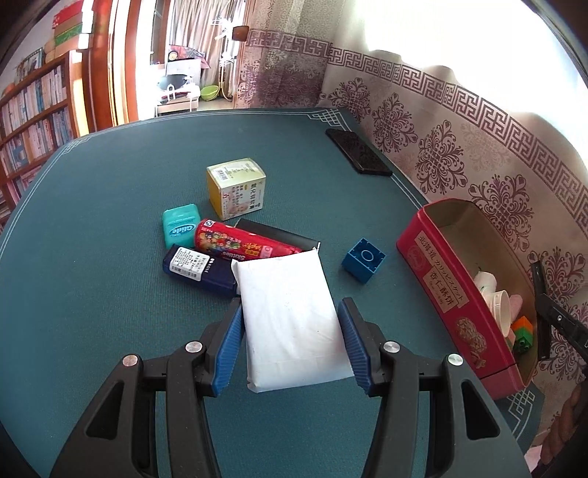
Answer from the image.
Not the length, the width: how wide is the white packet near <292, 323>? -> roughly 5 centimeters
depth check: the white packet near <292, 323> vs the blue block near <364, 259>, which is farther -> The blue block is farther.
